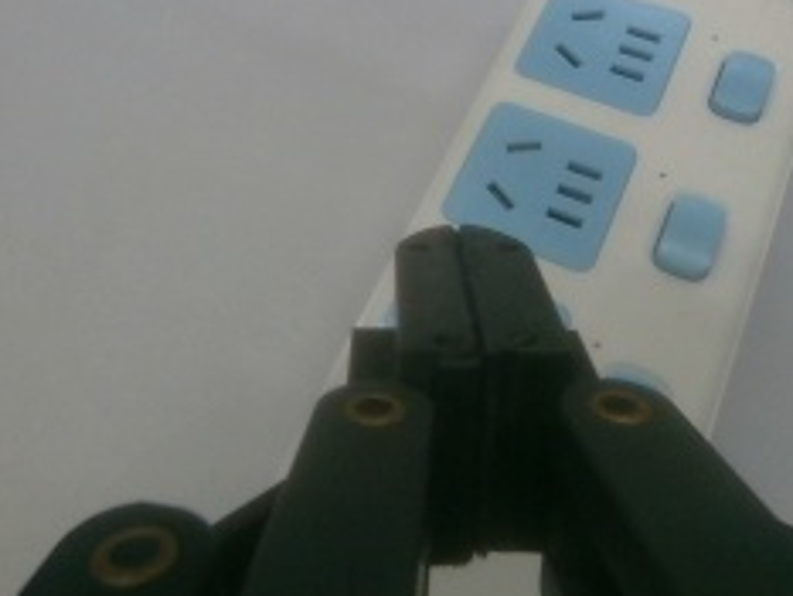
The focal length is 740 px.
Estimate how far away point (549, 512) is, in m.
0.076
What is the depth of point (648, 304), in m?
0.144
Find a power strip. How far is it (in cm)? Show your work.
Position in the image: (624, 151)
Opposite edges: (488, 81), (772, 228)
Size in the image = sqrt((772 - 488)^2 + (228 - 81)^2) = 320 px
Real size ≈ 7.0 cm
Distance from the camera = focal length * real size / size in the image = 740 * 7.0 / 320 = 16.2 cm
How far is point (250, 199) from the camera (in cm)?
19.7
